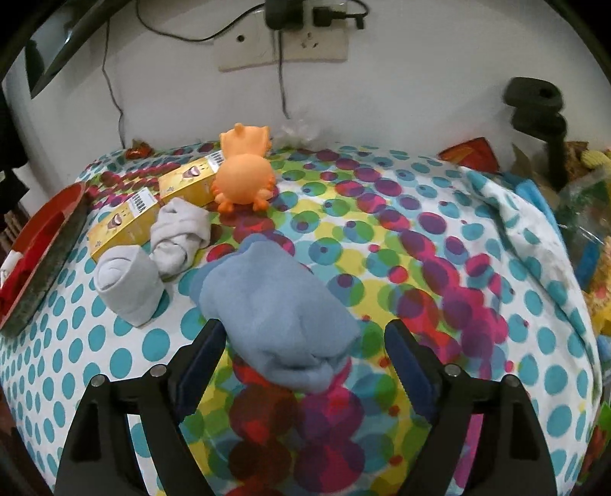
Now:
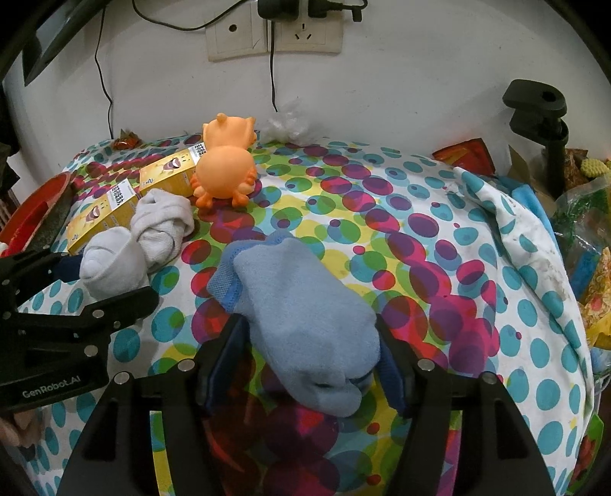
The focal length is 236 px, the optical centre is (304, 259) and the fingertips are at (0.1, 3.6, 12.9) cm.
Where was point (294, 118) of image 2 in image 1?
[306, 124]
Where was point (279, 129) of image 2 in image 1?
[291, 136]
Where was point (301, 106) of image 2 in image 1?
[311, 113]
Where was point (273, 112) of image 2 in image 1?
[285, 119]
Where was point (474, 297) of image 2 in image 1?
[481, 288]
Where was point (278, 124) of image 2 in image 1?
[291, 131]
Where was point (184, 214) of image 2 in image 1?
[197, 228]
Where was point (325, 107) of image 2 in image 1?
[334, 113]
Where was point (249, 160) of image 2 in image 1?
[267, 167]
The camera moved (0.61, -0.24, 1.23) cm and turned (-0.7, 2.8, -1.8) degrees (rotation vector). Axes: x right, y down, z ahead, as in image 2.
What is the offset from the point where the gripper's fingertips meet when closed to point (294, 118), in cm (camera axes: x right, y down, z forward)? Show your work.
In image 1: (306, 124)
Lens distortion: too large to triangulate
Depth by eye ~ 24.1 cm
Right of the camera ~ -1.2 cm
Down from the camera ~ -16.5 cm
From the fingertips = (right, down, depth) - fingertips = (-1.2, -16.5, 24.1) - (0.1, 3.6, 12.9) = (-1.3, -20.1, 11.2) cm
Between the fingers? no
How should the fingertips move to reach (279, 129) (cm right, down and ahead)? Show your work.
In image 1: (291, 136)
Lens distortion: too large to triangulate
Depth by eye ~ 24.1 cm
Right of the camera ~ -2.9 cm
Down from the camera ~ -14.9 cm
From the fingertips = (right, down, depth) - fingertips = (-2.9, -14.9, 24.1) - (0.1, 3.6, 12.9) = (-3.0, -18.5, 11.2) cm
Between the fingers? no
